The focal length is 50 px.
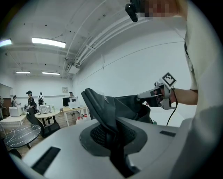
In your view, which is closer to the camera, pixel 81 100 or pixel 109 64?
pixel 109 64

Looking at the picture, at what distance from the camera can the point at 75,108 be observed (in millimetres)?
2005

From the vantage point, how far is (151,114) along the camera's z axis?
967 mm

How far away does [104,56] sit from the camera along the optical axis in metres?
1.853

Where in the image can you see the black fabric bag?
(104, 103)

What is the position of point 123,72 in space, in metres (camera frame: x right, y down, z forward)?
(0.319, -0.456, 1.394)

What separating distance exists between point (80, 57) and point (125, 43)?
188.4cm

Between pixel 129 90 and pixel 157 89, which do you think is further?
pixel 129 90

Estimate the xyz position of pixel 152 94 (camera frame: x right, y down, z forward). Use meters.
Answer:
(0.174, 0.022, 0.191)

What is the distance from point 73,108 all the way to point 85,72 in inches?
79.47

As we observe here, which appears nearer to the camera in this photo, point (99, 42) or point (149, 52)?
point (149, 52)

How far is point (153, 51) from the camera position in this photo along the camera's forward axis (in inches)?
35.08

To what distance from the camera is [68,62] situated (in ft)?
7.804

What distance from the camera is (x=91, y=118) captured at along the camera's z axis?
835 mm

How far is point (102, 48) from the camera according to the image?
198.2 centimetres

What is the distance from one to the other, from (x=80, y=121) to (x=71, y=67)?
3.033m

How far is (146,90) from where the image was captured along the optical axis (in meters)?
1.037

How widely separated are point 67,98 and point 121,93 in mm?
3045
